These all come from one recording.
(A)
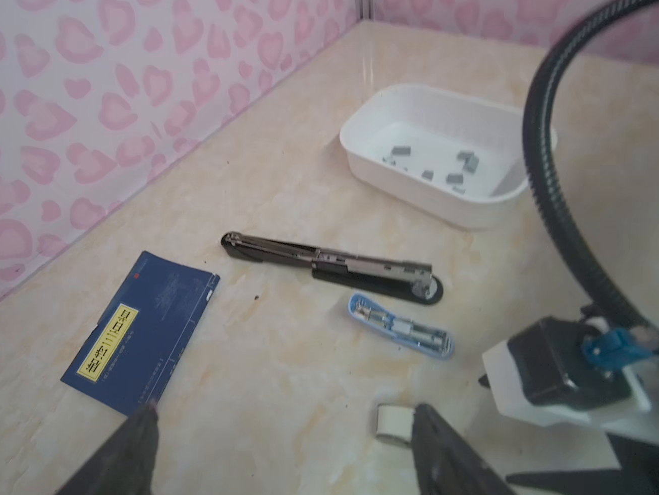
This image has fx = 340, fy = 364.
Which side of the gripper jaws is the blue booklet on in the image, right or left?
Left
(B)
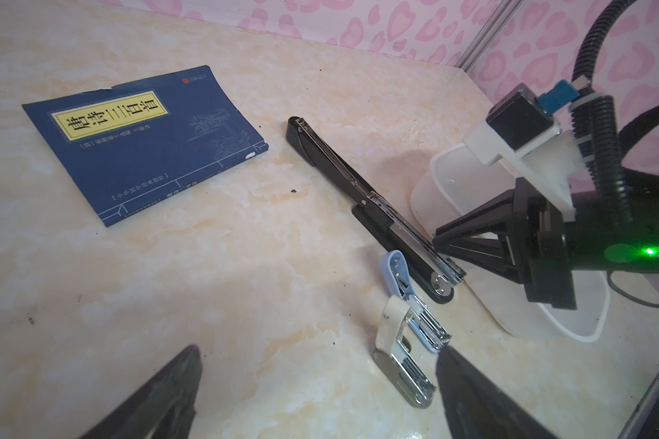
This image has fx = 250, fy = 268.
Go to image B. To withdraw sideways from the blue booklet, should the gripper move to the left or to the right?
Right
